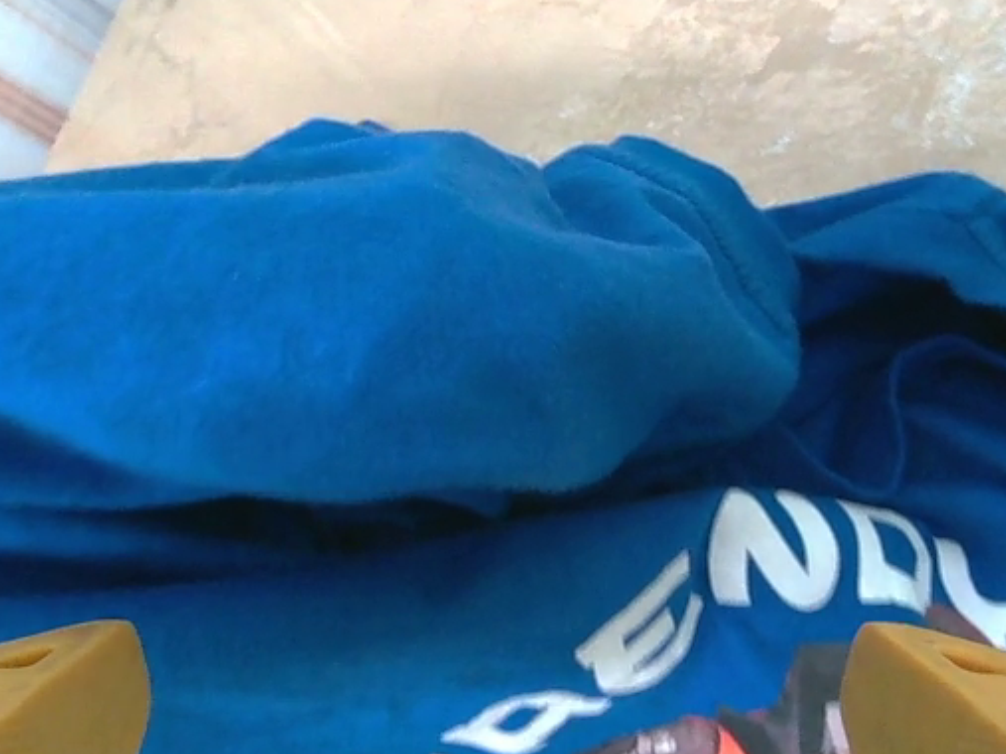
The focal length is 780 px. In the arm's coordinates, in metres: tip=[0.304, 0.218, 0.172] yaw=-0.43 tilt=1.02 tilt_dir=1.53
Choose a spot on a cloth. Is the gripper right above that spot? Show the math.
Cloth: at (473, 463)
Going straight down, the gripper lands at: (718, 695)
Offset right in the image: about -0.004 m
Offset up in the image: about 0.026 m
Image right, in the arm's axes = (cos(yaw), sin(yaw)) = (cos(-0.43), sin(-0.43)) = (0.909, -0.417)
Image up, in the arm's axes = (-sin(yaw), cos(yaw)) = (0.417, 0.909)
Move = offset right * image right + offset up * image up = -0.004 * (0.909, -0.417) + 0.026 * (0.417, 0.909) = (0.007, 0.025) m
Target = tip + move = (0.304, 0.218) + (0.007, 0.025) = (0.311, 0.243) m
Distance to move = sqrt(0.007^2 + 0.025^2) = 0.026 m
Lined up (within 0.02 m)? 0.026 >= 0.02, so no
